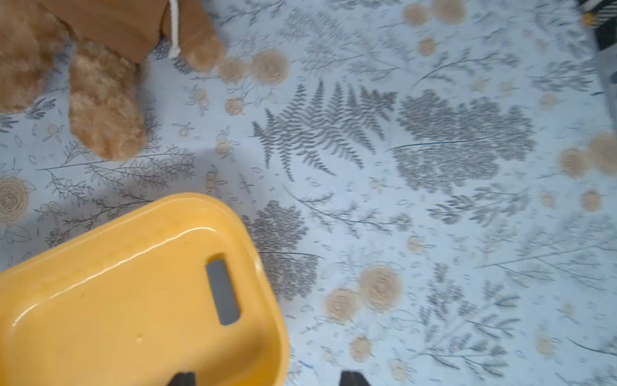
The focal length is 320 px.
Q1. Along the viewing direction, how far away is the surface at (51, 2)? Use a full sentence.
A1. In this image, the depth of the surface at (51, 2) is roughly 0.243 metres.

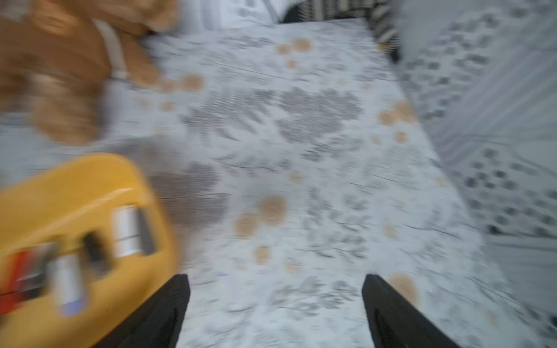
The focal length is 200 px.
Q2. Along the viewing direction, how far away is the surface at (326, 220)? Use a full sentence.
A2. In this image, the depth of the surface at (326, 220) is roughly 0.260 metres.

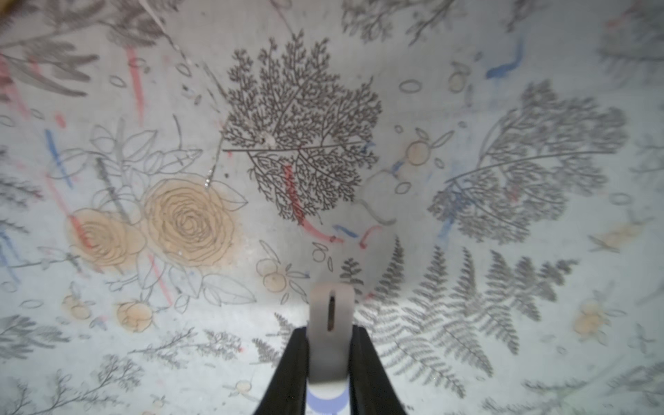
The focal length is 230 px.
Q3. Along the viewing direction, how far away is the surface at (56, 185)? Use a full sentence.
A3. In this image, the depth of the surface at (56, 185) is roughly 0.095 metres.

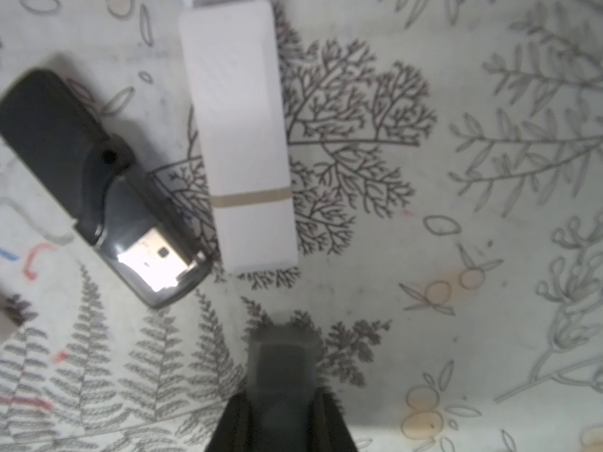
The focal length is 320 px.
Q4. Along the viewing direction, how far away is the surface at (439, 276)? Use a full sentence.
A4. In this image, the depth of the surface at (439, 276) is roughly 0.085 metres.

